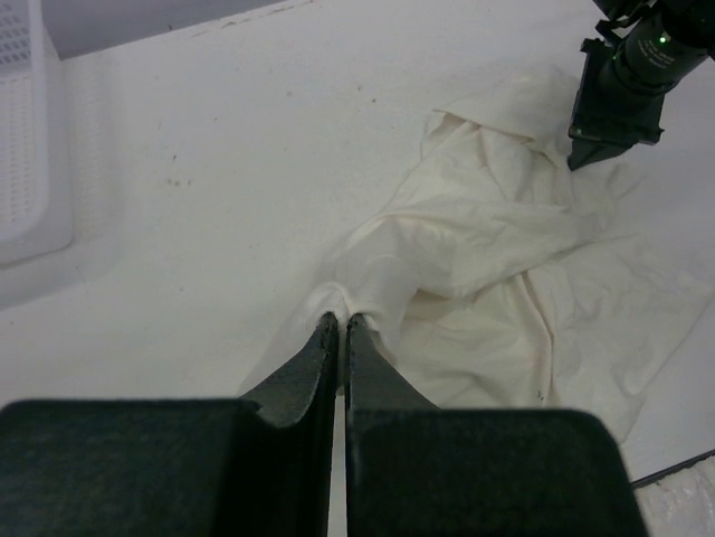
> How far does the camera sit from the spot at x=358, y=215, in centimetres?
49.4 centimetres.
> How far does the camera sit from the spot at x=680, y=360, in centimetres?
43.3 centimetres.
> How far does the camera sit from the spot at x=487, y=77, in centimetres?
55.7 centimetres.
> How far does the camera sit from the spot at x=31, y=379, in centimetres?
44.2 centimetres.
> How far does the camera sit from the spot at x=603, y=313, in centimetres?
43.7 centimetres.
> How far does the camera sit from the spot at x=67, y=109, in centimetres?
55.3 centimetres.
